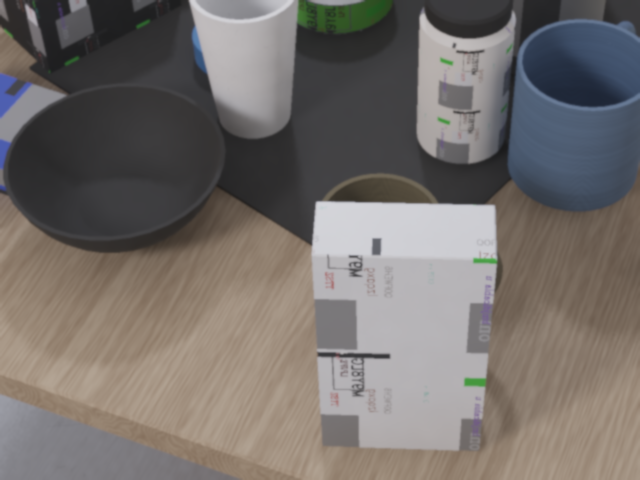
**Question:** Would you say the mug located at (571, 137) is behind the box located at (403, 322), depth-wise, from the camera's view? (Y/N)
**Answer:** Y.

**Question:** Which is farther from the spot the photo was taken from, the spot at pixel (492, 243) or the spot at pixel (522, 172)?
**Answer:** The spot at pixel (522, 172).

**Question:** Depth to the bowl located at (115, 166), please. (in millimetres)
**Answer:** 960 millimeters.

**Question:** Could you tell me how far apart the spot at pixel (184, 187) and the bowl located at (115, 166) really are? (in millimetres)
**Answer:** 55 millimeters.

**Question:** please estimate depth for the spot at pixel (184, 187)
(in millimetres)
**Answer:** 941 millimeters.

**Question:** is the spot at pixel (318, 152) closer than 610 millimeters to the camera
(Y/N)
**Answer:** N.

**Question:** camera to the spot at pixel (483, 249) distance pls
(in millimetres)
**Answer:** 686 millimeters.

